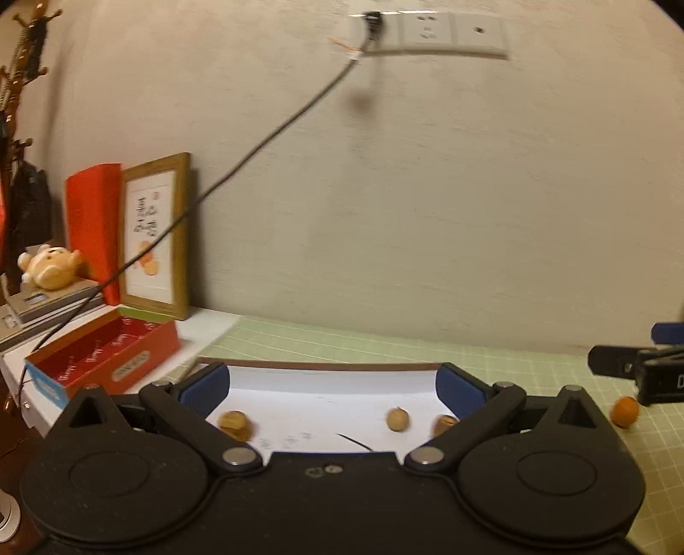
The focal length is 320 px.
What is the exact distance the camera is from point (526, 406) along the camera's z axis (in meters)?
0.081

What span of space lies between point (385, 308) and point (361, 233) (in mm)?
137

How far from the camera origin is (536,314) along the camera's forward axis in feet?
1.539

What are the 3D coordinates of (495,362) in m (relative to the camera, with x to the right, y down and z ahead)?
(0.245, 0.113, 0.444)

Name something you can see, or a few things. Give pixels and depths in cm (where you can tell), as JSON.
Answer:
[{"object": "shallow white tray", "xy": [325, 384], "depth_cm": 38.7}, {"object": "red open box", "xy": [107, 358]}, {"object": "red folder", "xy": [91, 223], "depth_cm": 62.6}, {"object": "plush toy", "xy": [49, 267]}, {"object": "round orange fruit", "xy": [624, 410]}, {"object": "black cable", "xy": [273, 132]}]

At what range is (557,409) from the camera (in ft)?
0.231

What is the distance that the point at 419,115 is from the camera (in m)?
0.439

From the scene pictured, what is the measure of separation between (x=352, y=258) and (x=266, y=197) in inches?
7.78

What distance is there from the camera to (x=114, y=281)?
2.194 ft

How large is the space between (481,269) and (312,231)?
0.297 meters

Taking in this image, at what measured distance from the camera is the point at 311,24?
43.0 cm

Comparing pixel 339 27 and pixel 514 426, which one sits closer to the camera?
pixel 514 426

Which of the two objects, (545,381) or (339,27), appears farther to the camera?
(339,27)

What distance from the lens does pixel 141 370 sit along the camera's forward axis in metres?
0.399

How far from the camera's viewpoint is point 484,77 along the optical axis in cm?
38.2

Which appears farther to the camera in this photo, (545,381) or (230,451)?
(545,381)

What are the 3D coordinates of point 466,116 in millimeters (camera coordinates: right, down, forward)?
(201, -270, 415)

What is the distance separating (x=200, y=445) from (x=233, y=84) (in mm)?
655
